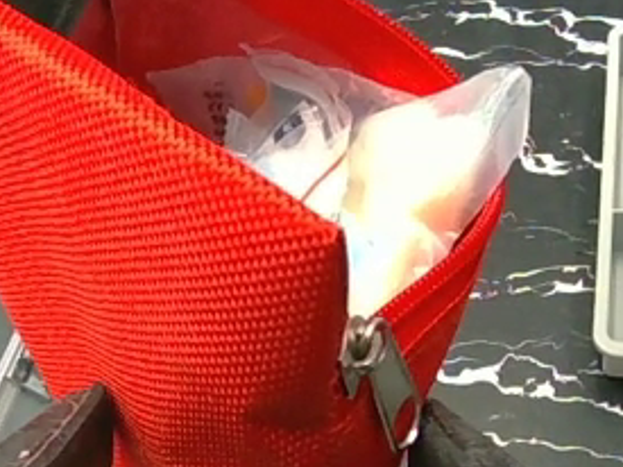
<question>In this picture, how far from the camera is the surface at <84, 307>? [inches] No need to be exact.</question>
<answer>5 in</answer>
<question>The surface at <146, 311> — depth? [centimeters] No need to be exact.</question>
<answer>12 cm</answer>
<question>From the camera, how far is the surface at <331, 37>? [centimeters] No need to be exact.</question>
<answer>20 cm</answer>
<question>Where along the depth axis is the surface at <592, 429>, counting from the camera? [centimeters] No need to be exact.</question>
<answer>43 cm</answer>
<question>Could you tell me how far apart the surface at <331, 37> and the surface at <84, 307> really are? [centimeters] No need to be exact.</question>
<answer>9 cm</answer>
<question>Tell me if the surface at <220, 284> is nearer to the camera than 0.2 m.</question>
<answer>yes</answer>
